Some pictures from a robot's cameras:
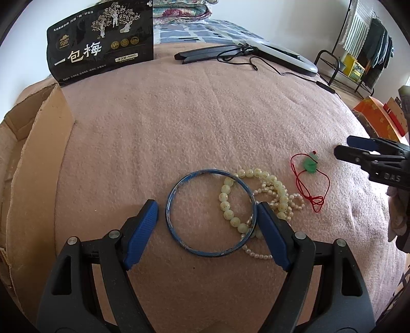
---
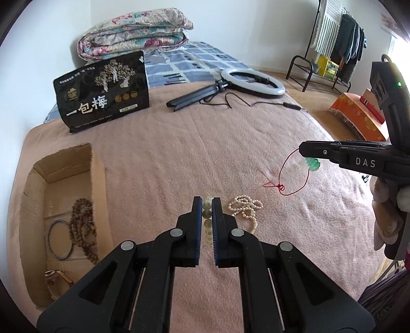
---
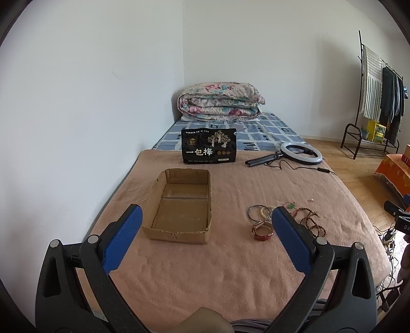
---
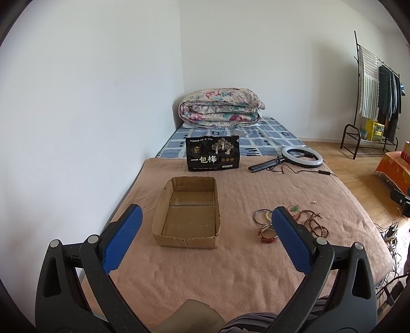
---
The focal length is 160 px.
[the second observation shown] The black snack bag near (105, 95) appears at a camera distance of 285 mm.
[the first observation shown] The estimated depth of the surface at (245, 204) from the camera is 120 mm.
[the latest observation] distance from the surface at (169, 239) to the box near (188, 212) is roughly 145 mm
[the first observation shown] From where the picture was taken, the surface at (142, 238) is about 80 mm away.
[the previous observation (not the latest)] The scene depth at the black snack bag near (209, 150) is 663 mm.
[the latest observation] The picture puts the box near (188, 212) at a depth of 476 mm.
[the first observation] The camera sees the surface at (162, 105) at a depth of 175 mm.
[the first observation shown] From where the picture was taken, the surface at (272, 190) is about 126 mm away.
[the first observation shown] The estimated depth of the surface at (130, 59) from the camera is 236 mm.
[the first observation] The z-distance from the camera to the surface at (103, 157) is 128 mm.
